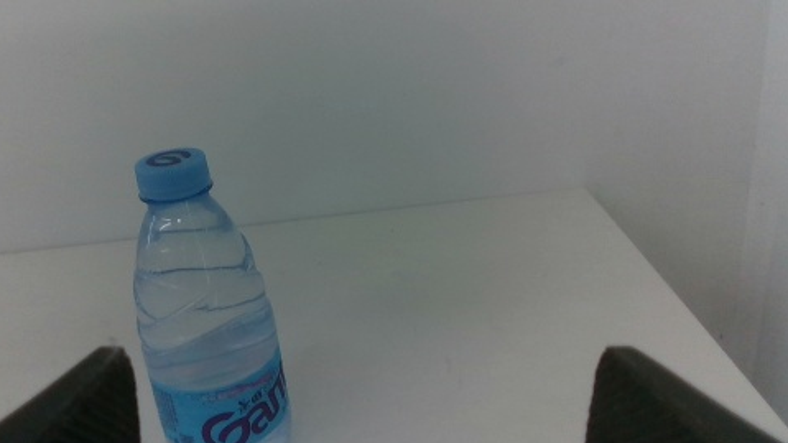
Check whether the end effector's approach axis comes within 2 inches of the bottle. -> no
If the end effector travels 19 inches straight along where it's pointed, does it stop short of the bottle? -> no
